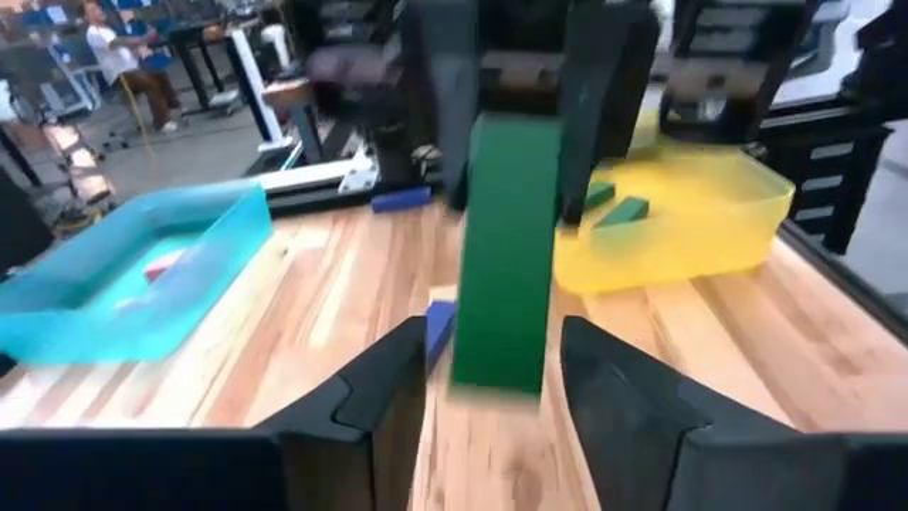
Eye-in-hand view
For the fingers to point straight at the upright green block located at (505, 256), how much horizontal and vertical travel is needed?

0.1 inches to the right and 0.7 inches up, roughly.

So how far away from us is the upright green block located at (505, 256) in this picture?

The depth is 4.5 inches.

